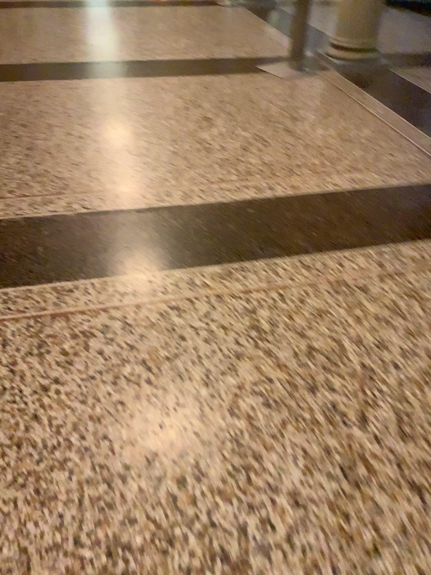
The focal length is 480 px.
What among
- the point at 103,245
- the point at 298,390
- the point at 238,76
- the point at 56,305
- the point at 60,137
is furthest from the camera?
the point at 238,76

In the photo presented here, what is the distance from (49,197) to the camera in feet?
8.02

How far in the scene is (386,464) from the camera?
1.33 metres

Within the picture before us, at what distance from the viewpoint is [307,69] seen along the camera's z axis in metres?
4.50

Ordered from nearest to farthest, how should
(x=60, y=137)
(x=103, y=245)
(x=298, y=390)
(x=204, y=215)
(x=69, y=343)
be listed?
(x=298, y=390)
(x=69, y=343)
(x=103, y=245)
(x=204, y=215)
(x=60, y=137)

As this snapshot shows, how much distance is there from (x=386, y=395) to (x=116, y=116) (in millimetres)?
2759

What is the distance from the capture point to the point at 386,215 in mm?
2453

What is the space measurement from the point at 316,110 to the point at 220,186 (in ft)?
5.19

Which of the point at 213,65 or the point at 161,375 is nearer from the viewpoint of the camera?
the point at 161,375

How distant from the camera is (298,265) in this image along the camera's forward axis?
208 cm

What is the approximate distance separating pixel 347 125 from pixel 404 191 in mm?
1034

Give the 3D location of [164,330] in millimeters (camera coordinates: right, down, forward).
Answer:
(-182, 175, 1719)

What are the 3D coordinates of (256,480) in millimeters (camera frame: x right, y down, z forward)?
(110, 531, 1277)

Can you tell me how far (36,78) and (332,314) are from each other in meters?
3.62

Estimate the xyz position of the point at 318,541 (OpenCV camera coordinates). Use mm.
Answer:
(252, 629, 1159)

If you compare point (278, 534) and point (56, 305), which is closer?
point (278, 534)

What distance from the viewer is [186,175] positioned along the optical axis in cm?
272

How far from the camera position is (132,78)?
4.29 m

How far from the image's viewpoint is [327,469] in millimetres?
1307

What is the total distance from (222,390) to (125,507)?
1.48ft

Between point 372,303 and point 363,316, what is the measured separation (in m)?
0.10

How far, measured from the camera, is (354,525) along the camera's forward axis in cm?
119

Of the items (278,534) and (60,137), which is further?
(60,137)
